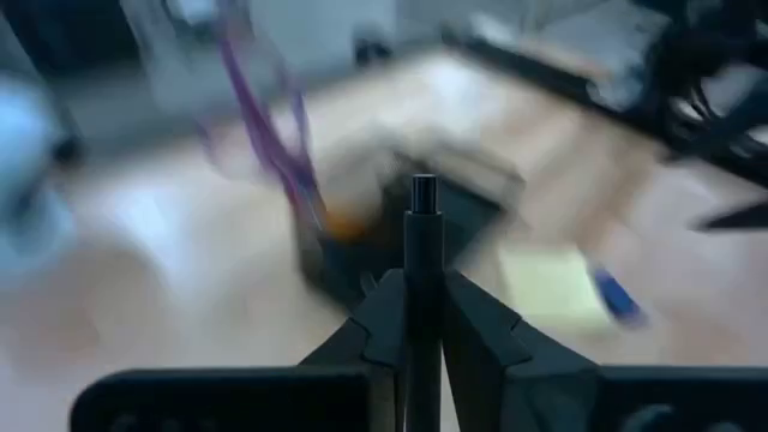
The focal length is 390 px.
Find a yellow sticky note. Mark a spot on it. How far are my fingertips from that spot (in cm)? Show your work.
Where the fingertips would meet: pixel (423, 287), depth ≈ 11.0 cm
Yellow sticky note: pixel (553, 295), depth ≈ 33.5 cm
Forward = object depth - fingertip depth = 33.5 - 11.0 = 22.5 cm
Right of the fingertips ≈ 13.4 cm
Down from the fingertips ≈ 4.7 cm
Straight-line distance = √(forward² + right² + down²) = √(22.5² + 13.4² + 4.7²) = 26.6 cm
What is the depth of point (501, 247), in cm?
37.3
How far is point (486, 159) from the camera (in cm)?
47.4
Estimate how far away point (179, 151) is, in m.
0.436
